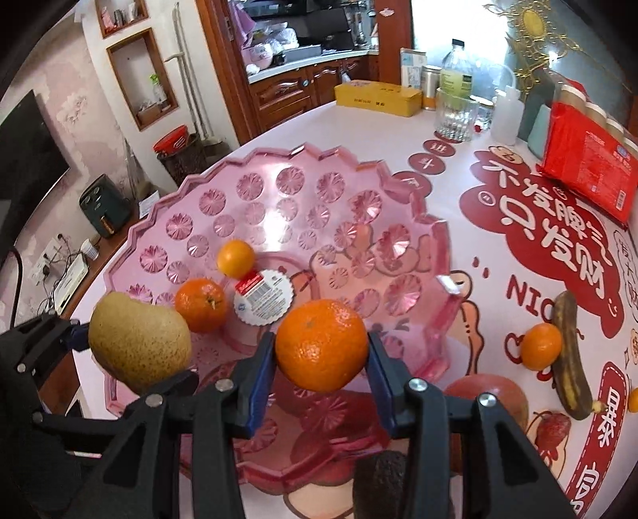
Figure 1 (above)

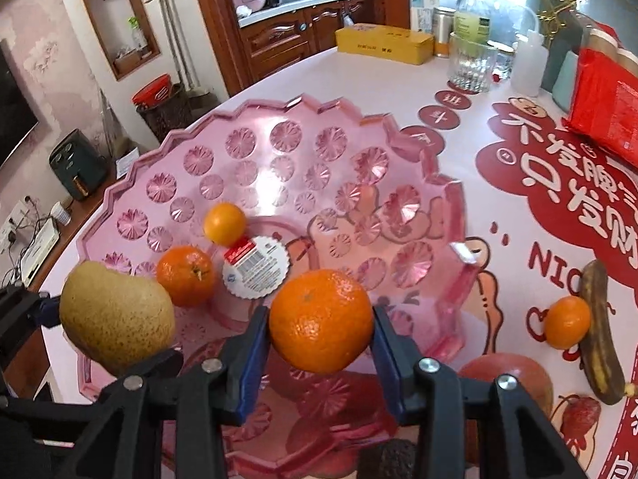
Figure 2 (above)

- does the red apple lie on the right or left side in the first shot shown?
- right
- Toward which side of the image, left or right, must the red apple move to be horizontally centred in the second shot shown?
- left
